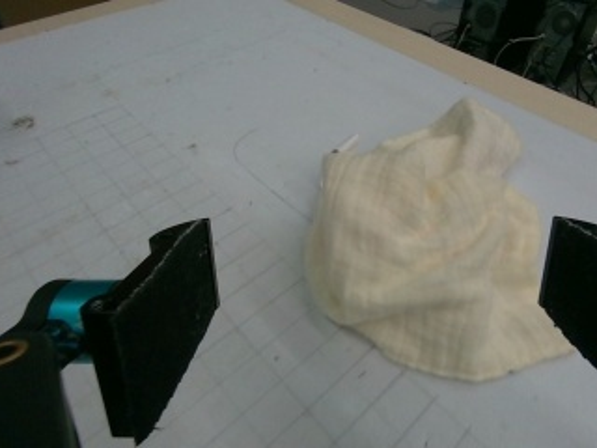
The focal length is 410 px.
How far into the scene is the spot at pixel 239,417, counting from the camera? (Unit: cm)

approximately 19.3 cm

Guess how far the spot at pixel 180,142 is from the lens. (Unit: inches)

approximately 13.3 in

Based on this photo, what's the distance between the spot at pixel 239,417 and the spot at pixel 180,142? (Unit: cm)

approximately 22.4 cm

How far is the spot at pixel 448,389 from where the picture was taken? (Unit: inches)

approximately 7.6 in

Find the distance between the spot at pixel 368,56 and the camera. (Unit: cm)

approximately 42.3 cm

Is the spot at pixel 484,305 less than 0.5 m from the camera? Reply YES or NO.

YES

